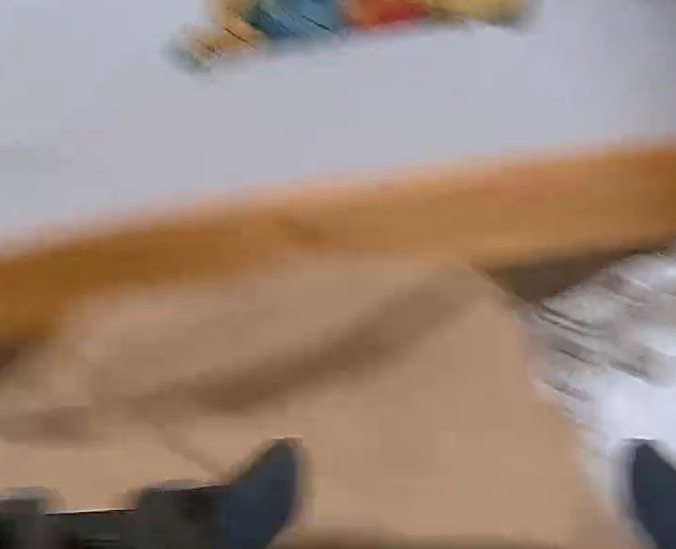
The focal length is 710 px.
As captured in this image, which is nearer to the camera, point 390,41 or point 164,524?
point 164,524

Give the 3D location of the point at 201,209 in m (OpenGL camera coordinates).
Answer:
(-0.081, 0.037, -0.411)

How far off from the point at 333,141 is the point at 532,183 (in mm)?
138

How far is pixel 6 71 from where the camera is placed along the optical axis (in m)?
0.466

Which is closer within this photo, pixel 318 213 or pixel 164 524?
pixel 164 524

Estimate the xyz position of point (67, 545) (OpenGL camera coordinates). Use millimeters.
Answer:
(-35, -33, -80)

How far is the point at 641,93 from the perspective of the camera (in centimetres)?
42.5

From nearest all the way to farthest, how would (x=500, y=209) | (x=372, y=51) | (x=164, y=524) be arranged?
(x=164, y=524) < (x=500, y=209) < (x=372, y=51)

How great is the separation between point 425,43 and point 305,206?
0.135 m

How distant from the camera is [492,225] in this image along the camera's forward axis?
39.2 centimetres

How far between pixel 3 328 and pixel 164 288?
13.3 cm

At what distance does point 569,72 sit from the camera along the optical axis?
1.404 ft

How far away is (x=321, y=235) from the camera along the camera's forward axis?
40.2 centimetres

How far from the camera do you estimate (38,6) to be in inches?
17.74

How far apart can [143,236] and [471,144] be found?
214mm

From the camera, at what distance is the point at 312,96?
17.71 inches

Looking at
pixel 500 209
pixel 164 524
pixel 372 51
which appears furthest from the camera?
pixel 372 51

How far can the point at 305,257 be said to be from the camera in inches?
16.00

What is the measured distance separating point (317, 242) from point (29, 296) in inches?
7.74

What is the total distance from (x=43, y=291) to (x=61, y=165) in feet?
0.326

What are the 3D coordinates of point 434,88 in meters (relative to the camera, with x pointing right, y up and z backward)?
(0.060, 0.119, -0.441)

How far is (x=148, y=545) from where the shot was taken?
3.16 inches
